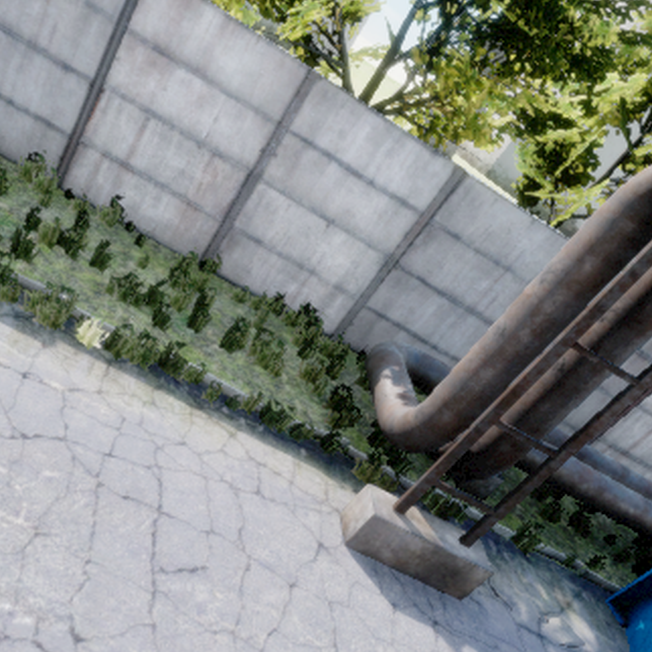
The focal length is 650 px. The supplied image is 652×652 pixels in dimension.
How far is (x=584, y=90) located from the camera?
56.1 ft

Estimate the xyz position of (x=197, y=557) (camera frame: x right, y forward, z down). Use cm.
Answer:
(-126, 600, 227)

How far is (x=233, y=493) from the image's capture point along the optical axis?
7.16 m

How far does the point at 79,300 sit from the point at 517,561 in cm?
742

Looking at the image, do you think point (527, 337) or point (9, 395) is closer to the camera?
point (9, 395)

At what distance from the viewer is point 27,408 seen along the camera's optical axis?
20.4ft

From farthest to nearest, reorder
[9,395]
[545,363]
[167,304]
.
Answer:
1. [167,304]
2. [545,363]
3. [9,395]

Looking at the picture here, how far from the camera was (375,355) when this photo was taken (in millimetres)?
10079

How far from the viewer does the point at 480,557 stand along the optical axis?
8075mm

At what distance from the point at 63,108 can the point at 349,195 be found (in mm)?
4966

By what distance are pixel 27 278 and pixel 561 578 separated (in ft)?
29.6

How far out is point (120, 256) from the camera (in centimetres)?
1033

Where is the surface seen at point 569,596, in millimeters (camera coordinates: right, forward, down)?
(3569, 10016, 4088)

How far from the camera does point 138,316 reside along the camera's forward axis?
29.8 feet

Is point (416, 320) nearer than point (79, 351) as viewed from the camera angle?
No

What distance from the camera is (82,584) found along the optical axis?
195 inches

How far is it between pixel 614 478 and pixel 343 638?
7.53 m

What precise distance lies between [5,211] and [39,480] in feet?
17.4

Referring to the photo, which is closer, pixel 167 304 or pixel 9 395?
pixel 9 395

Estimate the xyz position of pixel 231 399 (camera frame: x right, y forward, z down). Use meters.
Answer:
(-1.29, 8.51, 1.01)

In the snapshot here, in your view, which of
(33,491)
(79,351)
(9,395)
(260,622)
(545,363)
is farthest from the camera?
(79,351)

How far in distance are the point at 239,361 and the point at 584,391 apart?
183 inches

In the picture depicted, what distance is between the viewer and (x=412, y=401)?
892 cm
